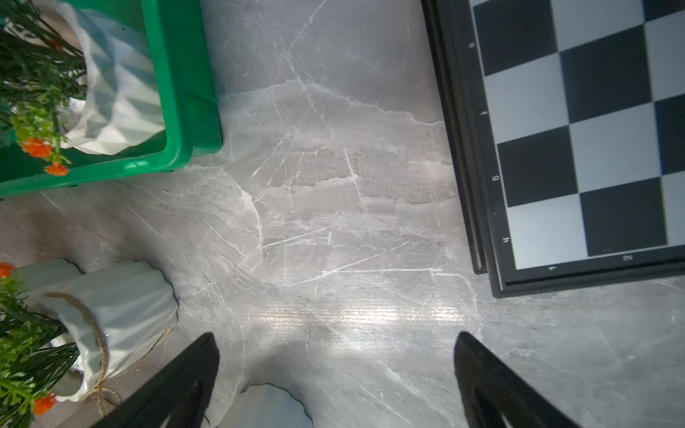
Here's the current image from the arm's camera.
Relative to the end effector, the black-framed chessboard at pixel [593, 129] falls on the right.
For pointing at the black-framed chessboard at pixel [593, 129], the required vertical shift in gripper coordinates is up.
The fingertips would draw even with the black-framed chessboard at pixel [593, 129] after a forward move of 7.0 cm.
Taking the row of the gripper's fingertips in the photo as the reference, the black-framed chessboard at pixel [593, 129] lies above it.
